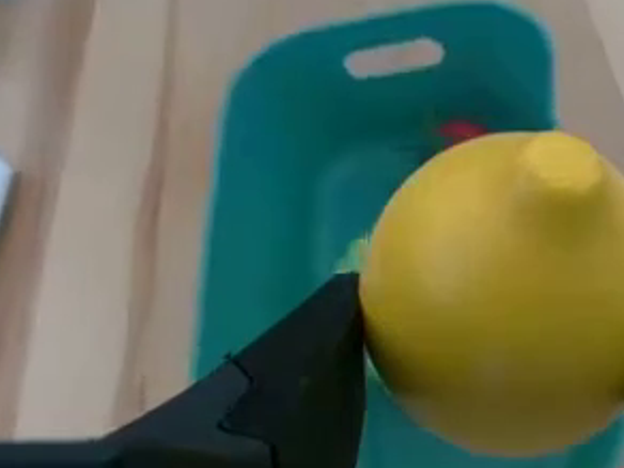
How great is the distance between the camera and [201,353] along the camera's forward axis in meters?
0.183

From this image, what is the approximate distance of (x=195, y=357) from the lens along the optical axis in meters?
0.181

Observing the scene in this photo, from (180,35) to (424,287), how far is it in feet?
0.926

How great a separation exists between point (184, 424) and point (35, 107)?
310 millimetres

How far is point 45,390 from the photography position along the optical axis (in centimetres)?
26.5

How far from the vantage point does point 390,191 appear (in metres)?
0.253

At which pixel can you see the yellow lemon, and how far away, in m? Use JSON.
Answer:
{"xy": [516, 291], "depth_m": 0.079}

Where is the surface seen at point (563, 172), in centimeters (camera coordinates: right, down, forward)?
(2.8, -0.7, 7.5)

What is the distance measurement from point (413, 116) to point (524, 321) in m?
0.177

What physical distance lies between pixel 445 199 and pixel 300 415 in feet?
0.106

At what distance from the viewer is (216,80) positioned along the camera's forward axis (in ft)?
1.035

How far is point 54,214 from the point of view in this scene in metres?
0.305

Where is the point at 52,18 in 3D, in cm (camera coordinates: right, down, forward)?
(-13.0, -11.1, 37.5)

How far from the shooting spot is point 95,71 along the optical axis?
0.343 m

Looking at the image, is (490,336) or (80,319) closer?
(490,336)

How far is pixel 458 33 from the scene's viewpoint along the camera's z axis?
21.6cm

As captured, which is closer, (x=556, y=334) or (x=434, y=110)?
(x=556, y=334)

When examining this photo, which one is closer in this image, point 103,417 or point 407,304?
point 407,304
